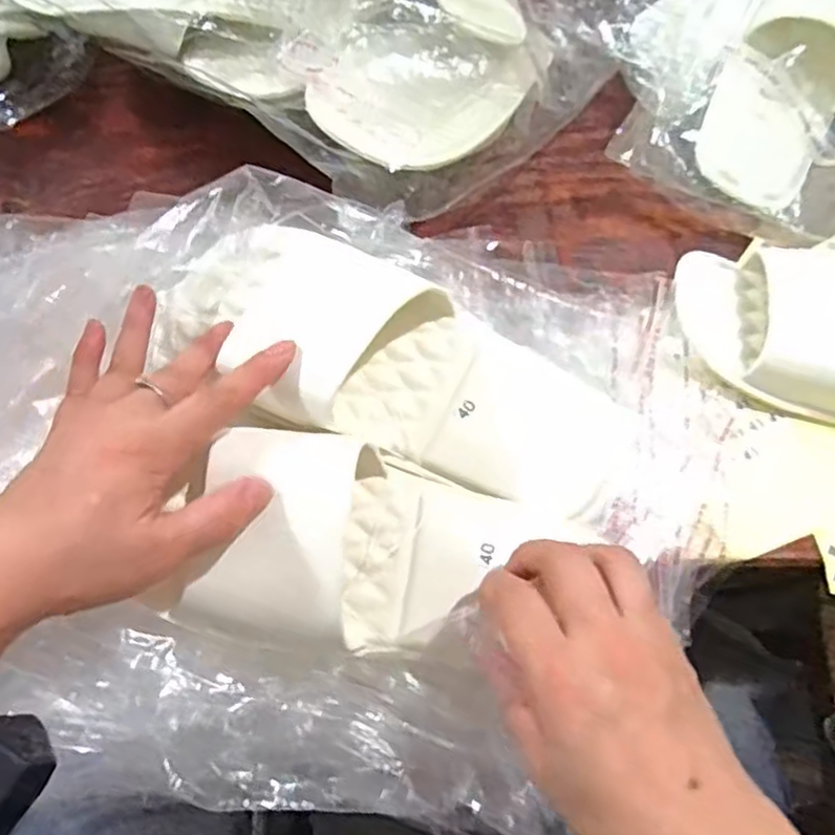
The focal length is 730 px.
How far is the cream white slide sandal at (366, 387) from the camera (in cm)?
38.4
